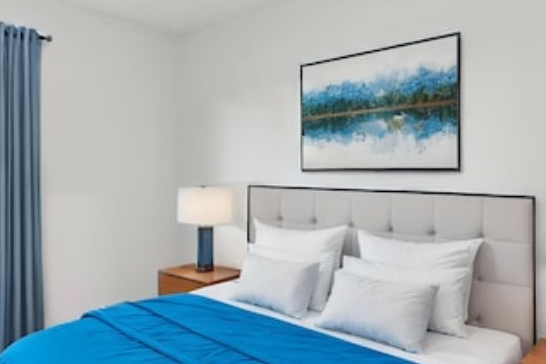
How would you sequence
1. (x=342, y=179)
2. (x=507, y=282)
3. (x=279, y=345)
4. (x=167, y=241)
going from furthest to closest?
(x=167, y=241), (x=342, y=179), (x=507, y=282), (x=279, y=345)

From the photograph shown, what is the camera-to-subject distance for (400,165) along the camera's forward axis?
10.6 feet

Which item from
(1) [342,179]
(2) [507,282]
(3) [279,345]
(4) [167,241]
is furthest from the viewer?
(4) [167,241]

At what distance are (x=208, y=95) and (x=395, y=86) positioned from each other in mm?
1605

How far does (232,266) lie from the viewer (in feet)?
13.4

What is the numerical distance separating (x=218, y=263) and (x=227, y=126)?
3.76 ft

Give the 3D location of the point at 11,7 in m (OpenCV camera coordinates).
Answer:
(-1.81, -1.21, 3.13)

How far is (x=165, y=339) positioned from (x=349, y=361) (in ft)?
2.54

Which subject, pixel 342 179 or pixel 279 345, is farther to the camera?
pixel 342 179

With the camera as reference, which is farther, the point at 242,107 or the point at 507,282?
the point at 242,107

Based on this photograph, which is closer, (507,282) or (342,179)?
(507,282)

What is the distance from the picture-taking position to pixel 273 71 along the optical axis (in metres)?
3.81

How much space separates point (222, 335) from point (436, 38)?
2067 millimetres

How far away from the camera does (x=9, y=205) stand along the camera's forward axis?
300 centimetres

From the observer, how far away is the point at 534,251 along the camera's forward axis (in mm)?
2835

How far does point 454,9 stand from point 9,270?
3121 mm

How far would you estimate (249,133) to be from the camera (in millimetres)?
3943

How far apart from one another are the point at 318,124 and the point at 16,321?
95.8 inches

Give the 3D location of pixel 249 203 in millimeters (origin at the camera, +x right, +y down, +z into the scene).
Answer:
(-208, 164, 3894)

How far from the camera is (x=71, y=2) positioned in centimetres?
350

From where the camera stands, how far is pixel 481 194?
2969 mm

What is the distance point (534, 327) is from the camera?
2828mm

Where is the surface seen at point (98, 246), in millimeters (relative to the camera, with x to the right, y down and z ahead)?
(-1385, 513, 3757)
